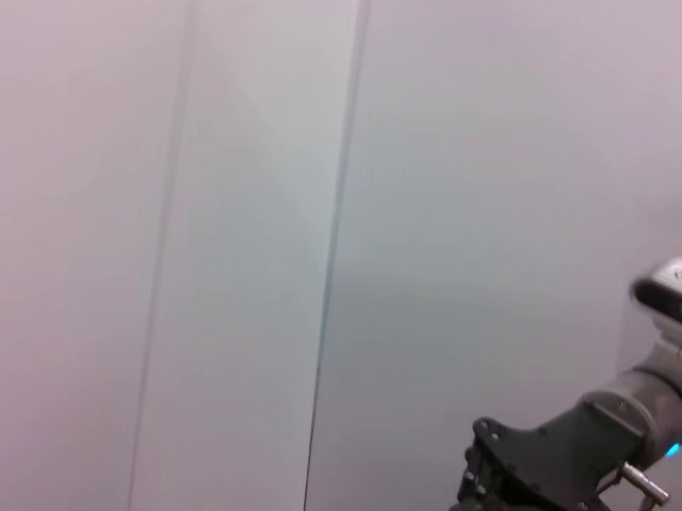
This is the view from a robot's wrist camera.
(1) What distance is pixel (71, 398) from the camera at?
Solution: 481 millimetres
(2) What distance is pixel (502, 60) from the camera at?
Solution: 866 millimetres
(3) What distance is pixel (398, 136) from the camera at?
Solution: 880 millimetres
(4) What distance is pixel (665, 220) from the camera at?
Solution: 807 millimetres
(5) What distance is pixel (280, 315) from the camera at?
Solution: 781 millimetres
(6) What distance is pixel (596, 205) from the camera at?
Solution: 828 millimetres
